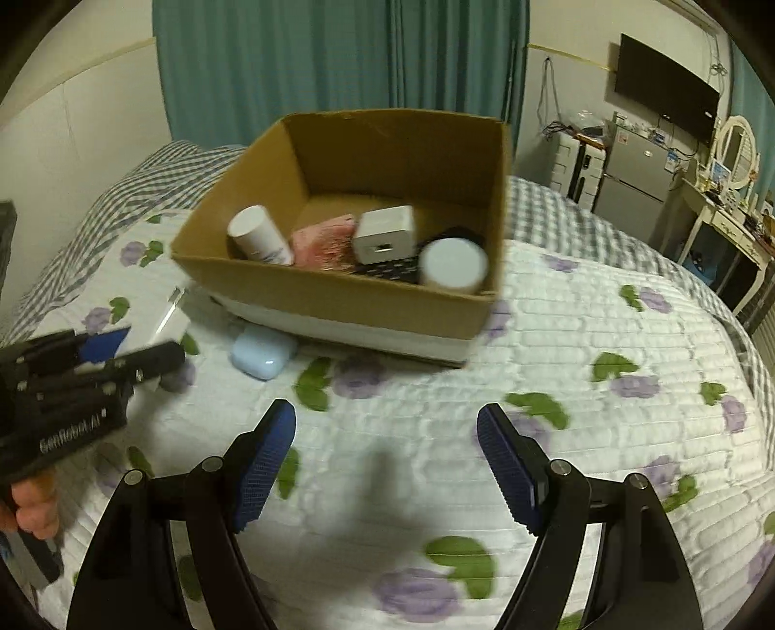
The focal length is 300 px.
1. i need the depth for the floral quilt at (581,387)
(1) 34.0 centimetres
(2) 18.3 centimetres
2
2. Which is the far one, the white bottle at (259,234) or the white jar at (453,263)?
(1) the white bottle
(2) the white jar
1
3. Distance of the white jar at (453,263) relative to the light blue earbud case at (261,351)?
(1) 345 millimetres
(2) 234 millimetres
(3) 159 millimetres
3
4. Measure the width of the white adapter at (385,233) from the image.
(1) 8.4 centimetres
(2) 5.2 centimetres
2
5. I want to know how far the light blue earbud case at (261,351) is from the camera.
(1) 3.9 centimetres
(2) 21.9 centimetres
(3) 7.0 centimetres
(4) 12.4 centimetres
2
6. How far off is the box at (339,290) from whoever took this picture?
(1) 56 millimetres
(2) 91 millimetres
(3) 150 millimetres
3
